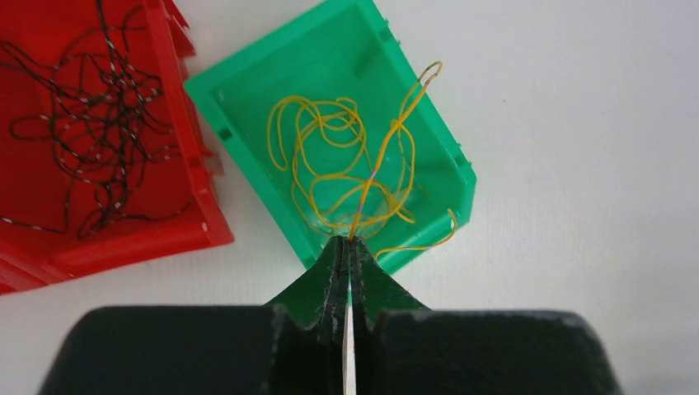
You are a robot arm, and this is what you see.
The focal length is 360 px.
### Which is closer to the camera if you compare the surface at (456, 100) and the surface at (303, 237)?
the surface at (303, 237)

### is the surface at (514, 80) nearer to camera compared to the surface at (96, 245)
no

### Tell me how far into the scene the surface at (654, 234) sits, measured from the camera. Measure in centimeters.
35.5 centimeters

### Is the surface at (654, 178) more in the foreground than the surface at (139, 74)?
no

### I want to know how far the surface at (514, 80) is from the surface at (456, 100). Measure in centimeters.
6.2 centimeters

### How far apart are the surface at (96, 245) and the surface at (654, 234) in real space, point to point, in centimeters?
49.8 centimeters

